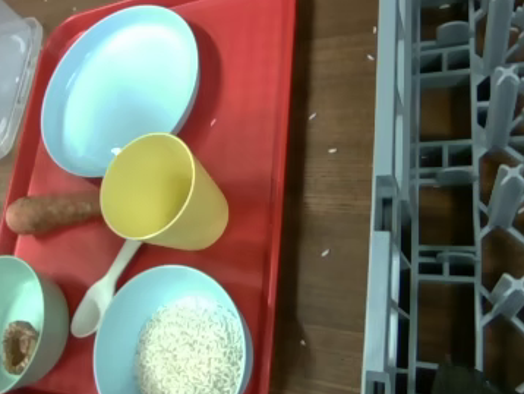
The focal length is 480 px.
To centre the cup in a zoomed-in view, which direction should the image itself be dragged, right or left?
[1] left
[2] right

2

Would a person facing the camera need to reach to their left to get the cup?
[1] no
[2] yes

1

